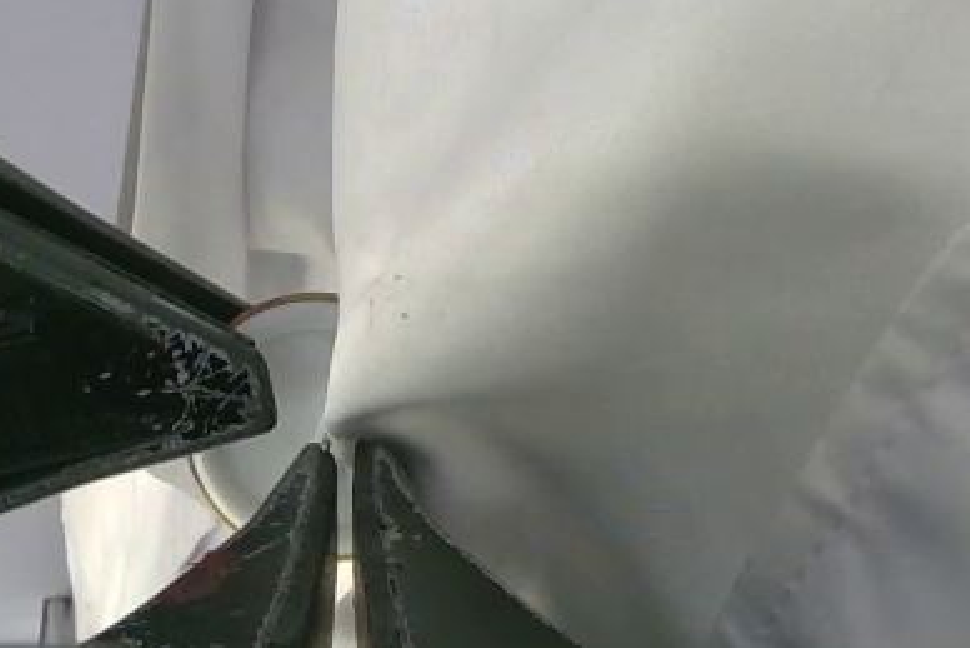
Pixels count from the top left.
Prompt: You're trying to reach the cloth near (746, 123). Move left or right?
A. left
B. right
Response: B.

